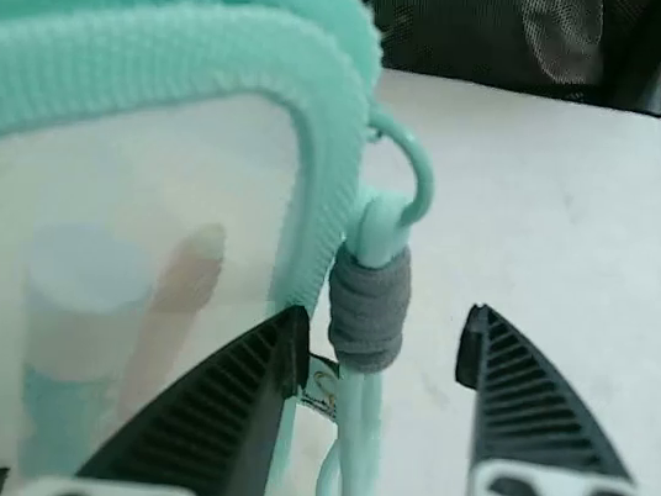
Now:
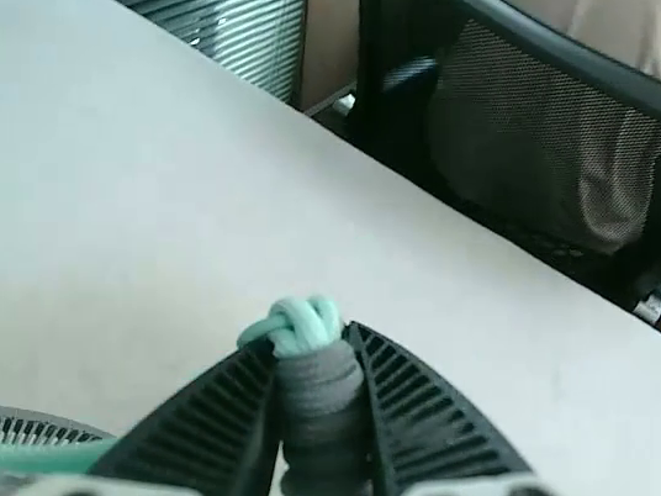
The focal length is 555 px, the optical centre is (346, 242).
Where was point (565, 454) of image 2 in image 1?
[600, 274]
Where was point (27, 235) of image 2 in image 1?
out of view
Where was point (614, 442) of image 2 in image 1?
[651, 245]
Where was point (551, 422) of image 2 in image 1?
[571, 247]
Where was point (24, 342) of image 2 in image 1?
out of view
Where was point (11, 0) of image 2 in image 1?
out of view
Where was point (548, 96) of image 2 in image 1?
out of view
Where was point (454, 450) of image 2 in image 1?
on the gripper
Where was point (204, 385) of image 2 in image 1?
on the gripper
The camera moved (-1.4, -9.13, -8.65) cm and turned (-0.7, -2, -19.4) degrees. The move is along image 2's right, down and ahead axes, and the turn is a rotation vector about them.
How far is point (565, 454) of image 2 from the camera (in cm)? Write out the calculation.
Same point in image 1: (600, 274)
Lens distortion: small
With the camera's turn undone = (600, 274) rotated by (0.7, 2, 19.4) degrees = (599, 355)
Shift in y = 355 - 454 = -99 px
Pixels from centre = 355 - 242 = 113 px
Depth = (focal length * move down - pixels from centre * move ahead) / shift = (555 * (-9.13) - 113 * (-8.65)) / (-99) = (-5067.15 - (-977.45)) / (-99) = -4089.7 / (-99) = 41.3 cm
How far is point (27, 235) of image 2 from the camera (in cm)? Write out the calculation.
Same point in image 1: out of view, so can't triangulate
Estimated depth ~ 42.3 cm
